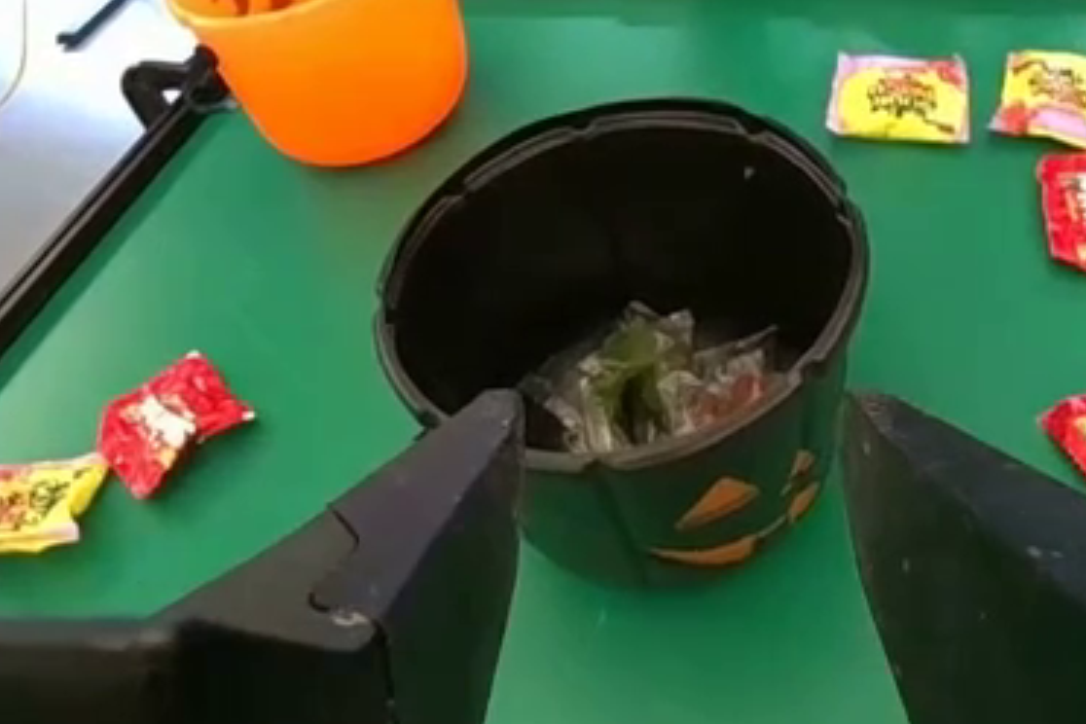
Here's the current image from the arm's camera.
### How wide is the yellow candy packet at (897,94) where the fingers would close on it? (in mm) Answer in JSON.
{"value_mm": 76}

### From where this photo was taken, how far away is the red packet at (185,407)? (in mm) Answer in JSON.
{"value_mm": 501}

